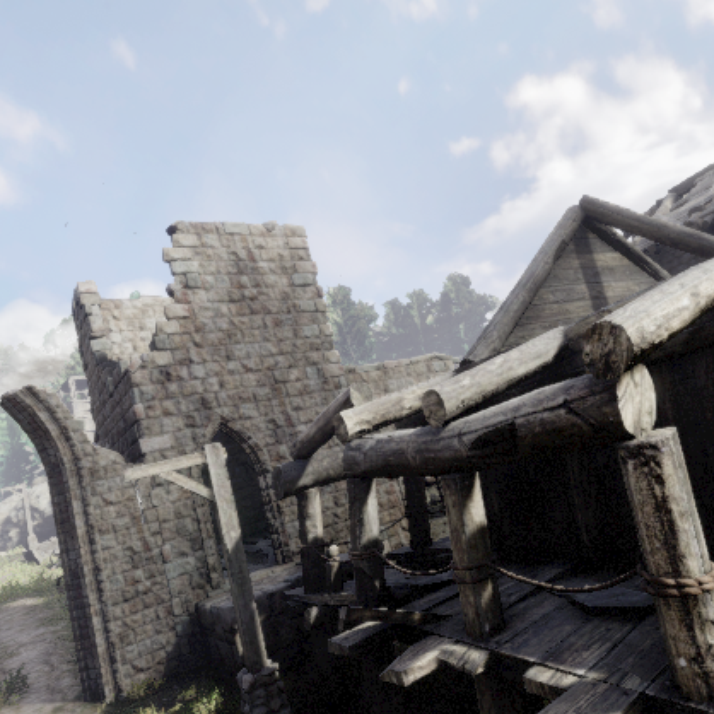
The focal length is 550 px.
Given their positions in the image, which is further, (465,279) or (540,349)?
(465,279)

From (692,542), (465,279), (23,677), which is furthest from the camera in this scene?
(465,279)

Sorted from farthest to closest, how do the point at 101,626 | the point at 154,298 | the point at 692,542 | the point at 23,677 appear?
1. the point at 154,298
2. the point at 23,677
3. the point at 101,626
4. the point at 692,542

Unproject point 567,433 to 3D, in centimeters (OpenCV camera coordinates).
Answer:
(169, 61, 431)

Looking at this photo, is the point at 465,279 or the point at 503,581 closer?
the point at 503,581

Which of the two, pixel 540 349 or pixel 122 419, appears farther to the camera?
pixel 122 419

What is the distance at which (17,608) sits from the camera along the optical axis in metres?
20.9

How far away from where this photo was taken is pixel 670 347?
5.70m

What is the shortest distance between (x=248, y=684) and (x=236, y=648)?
272cm

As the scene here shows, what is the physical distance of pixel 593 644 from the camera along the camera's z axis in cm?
473

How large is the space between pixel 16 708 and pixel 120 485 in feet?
16.5

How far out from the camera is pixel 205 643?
12110 millimetres

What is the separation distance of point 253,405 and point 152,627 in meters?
5.69

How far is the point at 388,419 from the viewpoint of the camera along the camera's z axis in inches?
317

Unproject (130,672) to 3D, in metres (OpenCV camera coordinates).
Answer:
(-4.79, 6.70, 11.60)

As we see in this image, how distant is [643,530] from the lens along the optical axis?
386 cm

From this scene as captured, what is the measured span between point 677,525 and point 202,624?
1108cm

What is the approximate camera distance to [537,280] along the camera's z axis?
10492 millimetres

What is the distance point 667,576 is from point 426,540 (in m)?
7.41

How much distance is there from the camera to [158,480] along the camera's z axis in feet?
42.7

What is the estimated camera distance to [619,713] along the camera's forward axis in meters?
3.75

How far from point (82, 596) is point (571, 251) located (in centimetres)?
1277

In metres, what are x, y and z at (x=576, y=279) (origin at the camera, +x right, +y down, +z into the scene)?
(4.68, -1.64, 11.53)
